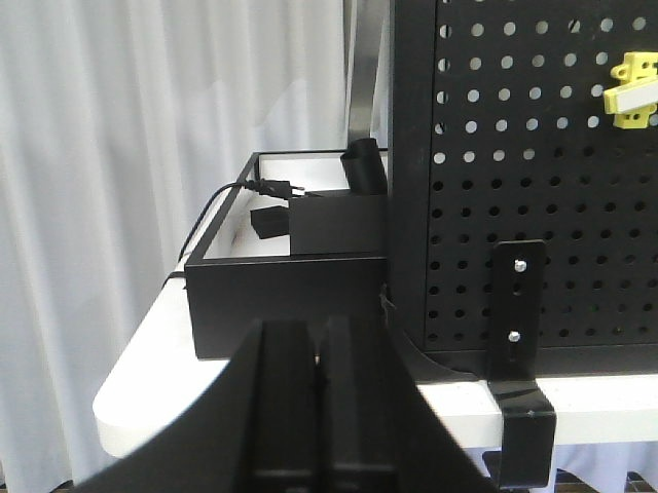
- closest to cam between the point at (369,460) and the point at (114,451)?
- That's the point at (369,460).
- Is the yellow switch near (633,90) less than 5.3 inches out from the lens?
- No
- How far from the camera would you say the black box near (289,299) is?
- It's about 13.3 inches away.
- Find the difference in distance from the camera, the white table near (154,359) versus the foot bracket near (520,328).
- About 2.1 inches further away.
- camera to the point at (152,375) distance pls
- Looks like 13.5 inches.
- distance from camera to the point at (105,411)?
- Around 12.3 inches.
